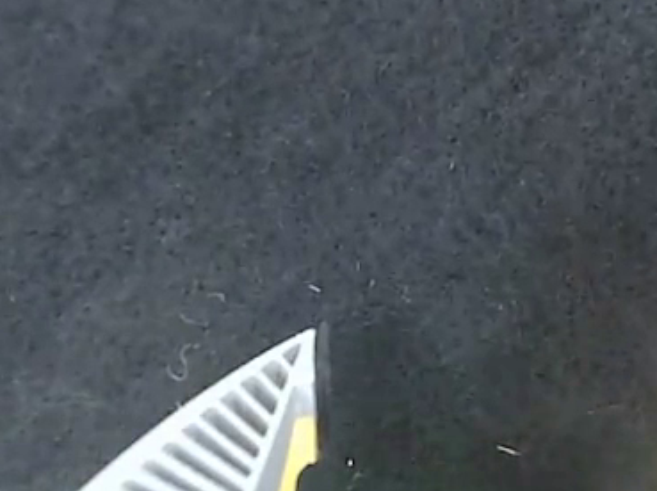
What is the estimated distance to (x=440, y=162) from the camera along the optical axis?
0.152 meters

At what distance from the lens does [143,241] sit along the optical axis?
14.3 cm

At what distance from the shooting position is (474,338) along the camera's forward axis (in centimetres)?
15.4

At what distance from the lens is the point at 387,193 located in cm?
15.0

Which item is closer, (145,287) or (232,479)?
(232,479)

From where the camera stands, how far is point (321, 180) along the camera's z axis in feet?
0.487

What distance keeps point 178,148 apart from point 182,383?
41 mm

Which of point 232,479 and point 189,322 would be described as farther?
point 189,322

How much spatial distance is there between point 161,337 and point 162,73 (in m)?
0.046

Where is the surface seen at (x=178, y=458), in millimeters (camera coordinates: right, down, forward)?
(-19, 27, 104)

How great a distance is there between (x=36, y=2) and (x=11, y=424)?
71 millimetres

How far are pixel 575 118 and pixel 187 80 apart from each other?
2.93 inches

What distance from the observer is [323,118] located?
148mm

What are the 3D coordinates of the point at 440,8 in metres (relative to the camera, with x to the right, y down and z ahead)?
(0.021, -0.045, 0.151)

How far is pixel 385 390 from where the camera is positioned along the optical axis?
0.496ft

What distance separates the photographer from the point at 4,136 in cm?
13.9

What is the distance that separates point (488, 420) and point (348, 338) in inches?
1.26

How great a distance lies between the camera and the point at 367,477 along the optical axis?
15.1 centimetres

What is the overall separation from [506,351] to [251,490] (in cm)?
7.2

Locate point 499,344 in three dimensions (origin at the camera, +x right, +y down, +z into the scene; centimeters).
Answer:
(3.3, 1.9, 15.5)

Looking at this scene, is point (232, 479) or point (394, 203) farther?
point (394, 203)
